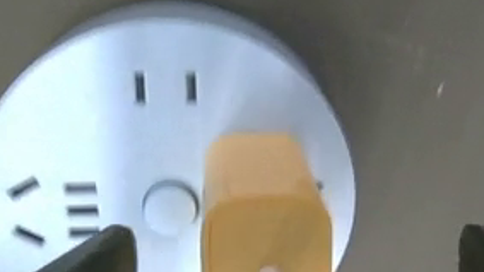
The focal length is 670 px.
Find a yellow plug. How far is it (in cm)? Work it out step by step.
Location: (267, 219)
Edges: (202, 252), (330, 252)
Apparent span = 330 − 202 = 128 px
Physical span ≈ 2.7 cm
Depth = focal length × physical span / apparent span = 670 × 2.7 / 128 = 14.1 cm
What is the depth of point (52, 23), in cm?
18.9
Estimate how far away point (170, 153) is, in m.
0.17
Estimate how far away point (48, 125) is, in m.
0.17
